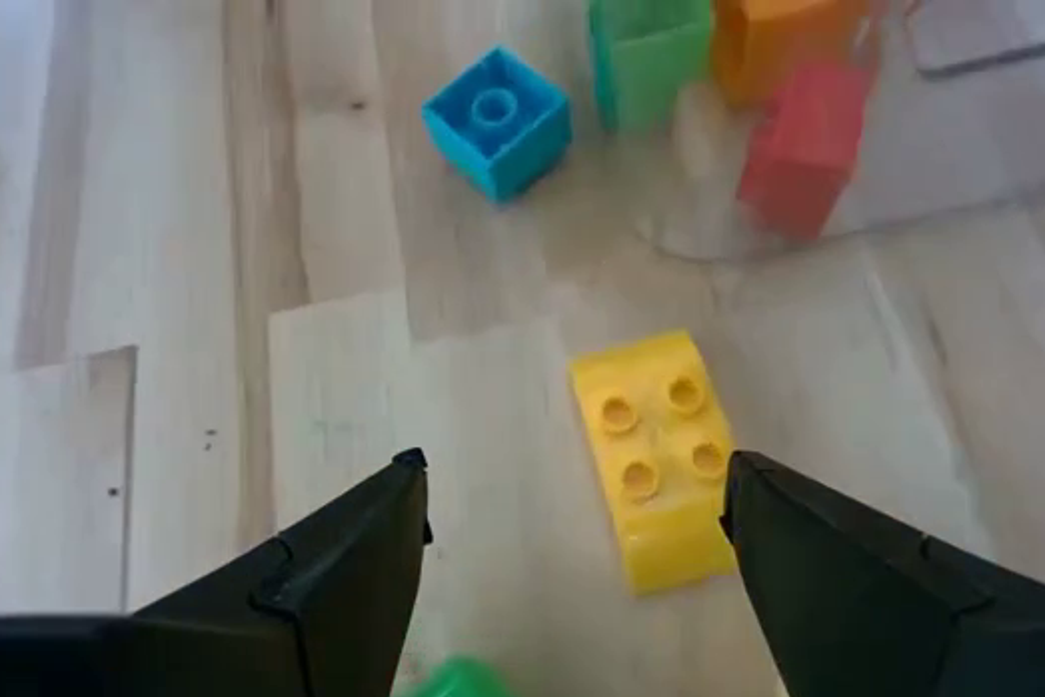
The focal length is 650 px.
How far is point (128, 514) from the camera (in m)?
0.183
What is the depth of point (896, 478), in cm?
15.9
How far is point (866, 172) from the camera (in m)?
0.188
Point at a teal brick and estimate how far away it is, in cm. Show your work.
Location: (648, 32)
Opposite edges: (594, 64), (706, 64)
Span in the image = 706 - 594 = 112 px
Real span ≈ 3.0 cm
Distance = focal length * real span / span in the image = 650 * 3.0 / 112 = 17.4 cm
